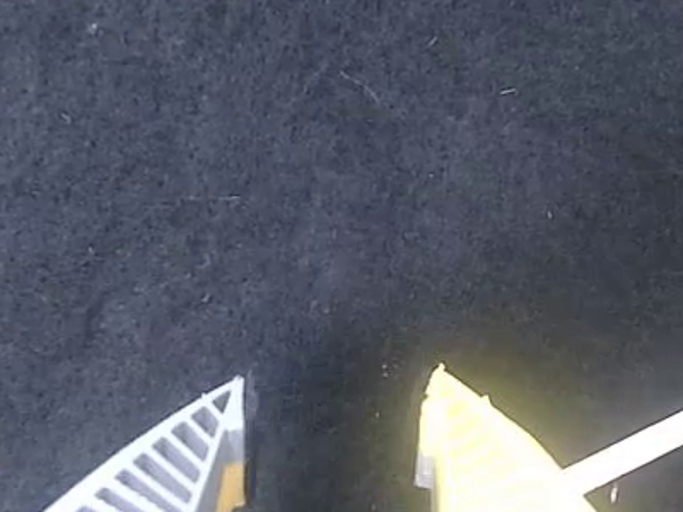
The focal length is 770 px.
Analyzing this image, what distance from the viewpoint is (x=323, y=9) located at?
0.518ft

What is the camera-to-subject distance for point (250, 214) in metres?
0.15

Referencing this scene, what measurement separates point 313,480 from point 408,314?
0.121 ft

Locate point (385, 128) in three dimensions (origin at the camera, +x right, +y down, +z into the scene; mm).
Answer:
(9, -25, 156)

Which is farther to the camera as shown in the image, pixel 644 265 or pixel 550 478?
pixel 644 265

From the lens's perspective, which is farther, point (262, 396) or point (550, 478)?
point (262, 396)

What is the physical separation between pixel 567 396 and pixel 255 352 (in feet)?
0.21

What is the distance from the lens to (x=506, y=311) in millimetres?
155

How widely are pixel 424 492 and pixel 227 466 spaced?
48 mm

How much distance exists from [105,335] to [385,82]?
0.242 feet

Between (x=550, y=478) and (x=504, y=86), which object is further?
(x=504, y=86)

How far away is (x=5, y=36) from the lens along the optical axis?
0.15 meters

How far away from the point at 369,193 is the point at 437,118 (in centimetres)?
2.1

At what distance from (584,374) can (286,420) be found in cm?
6.0

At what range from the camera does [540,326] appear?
155 mm

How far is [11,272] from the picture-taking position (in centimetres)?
14.6

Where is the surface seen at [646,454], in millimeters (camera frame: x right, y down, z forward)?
(61, 40, 155)

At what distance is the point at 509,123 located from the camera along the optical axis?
159mm

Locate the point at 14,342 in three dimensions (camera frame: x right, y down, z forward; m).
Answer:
(-0.061, 0.016, 0.144)

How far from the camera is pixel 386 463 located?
0.15 metres

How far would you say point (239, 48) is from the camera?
156mm
